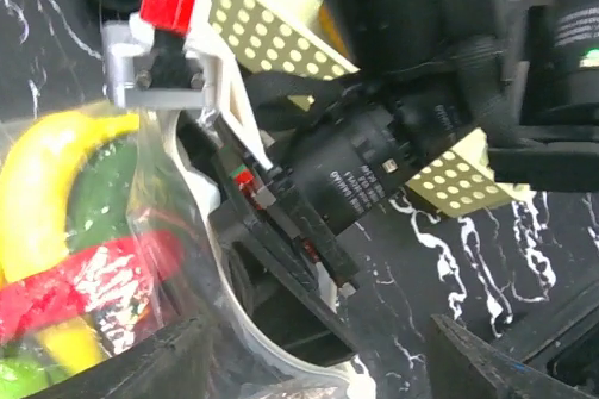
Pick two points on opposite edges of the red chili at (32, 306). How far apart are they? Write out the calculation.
Actual size ≈ 2.5 cm
Opposite edges: (23, 279), (40, 327)
Apparent size = √((40 − 23)² + (327 − 279)²) = 51 px
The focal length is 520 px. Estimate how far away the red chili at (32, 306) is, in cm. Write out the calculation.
Distance = focal length × actual size / apparent size = 520 × 2.5 / 51 = 25.5 cm
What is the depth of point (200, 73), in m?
0.19
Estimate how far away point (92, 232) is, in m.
0.27
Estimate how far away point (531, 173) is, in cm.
21.3
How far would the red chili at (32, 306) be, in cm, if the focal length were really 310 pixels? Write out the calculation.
Distance = focal length × actual size / apparent size = 310 × 2.5 / 51 = 15.2 cm
